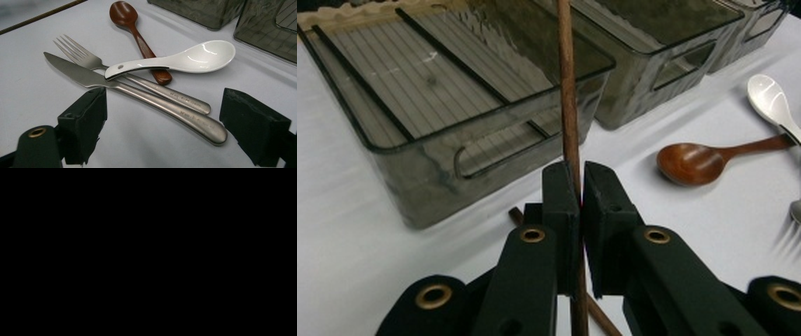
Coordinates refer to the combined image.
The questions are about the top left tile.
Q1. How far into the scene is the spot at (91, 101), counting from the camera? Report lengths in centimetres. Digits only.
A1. 7.4

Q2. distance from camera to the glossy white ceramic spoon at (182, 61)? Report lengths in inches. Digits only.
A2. 6.2

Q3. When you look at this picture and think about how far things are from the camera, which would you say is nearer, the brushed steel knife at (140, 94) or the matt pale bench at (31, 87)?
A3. brushed steel knife

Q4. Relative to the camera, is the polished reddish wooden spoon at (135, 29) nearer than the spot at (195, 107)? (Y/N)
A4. N.

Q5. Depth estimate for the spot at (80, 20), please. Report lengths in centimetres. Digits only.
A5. 26.4

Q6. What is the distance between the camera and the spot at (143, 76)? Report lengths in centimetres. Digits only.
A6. 16.4

